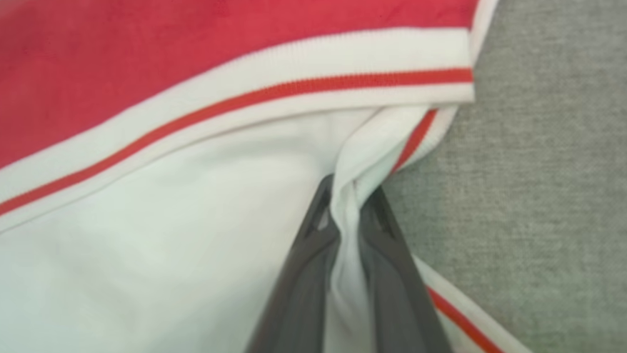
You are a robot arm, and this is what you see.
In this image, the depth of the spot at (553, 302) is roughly 8.4 centimeters.
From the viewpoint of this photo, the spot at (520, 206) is 8.6 centimeters away.
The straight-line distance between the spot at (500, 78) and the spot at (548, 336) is 6.9 centimeters.
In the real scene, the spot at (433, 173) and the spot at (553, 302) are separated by 4.6 centimeters, point to point.
